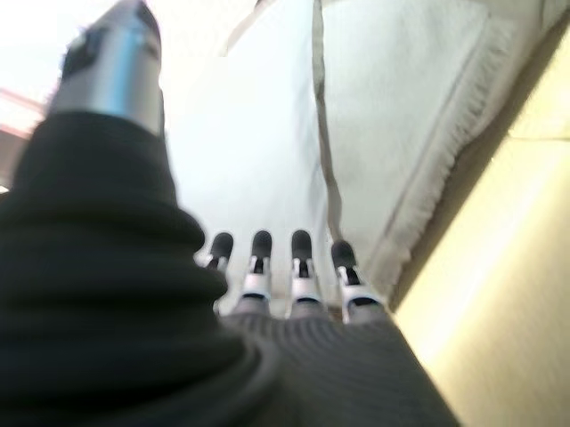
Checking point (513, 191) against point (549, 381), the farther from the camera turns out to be point (513, 191).
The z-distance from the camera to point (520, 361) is 49.1 centimeters.
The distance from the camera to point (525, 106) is 58.7 centimeters.
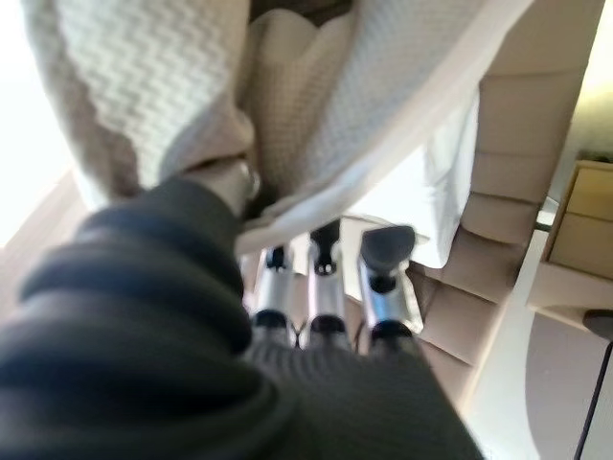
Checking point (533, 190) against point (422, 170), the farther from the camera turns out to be point (533, 190).
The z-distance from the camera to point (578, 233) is 66.2 centimeters.
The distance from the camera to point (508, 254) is 88.6 centimeters.
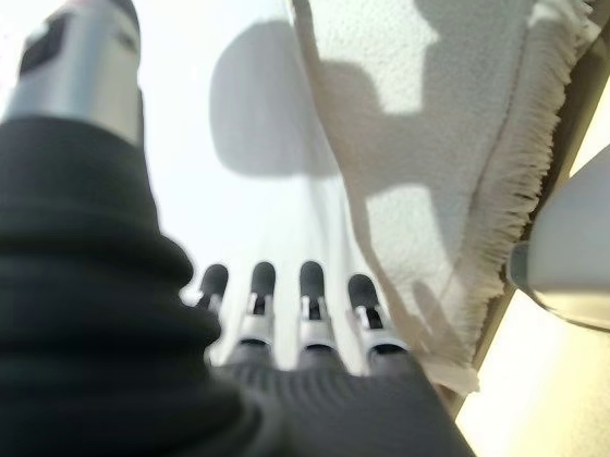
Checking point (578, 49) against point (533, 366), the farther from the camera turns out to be point (533, 366).
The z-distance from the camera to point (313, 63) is 35.3 centimeters.
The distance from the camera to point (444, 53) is 34.6 centimeters.
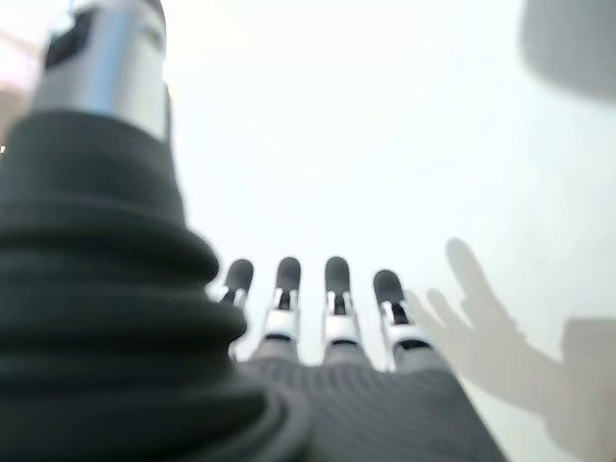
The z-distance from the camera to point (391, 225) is 34.3 centimeters.
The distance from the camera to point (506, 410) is 31.7 centimeters.
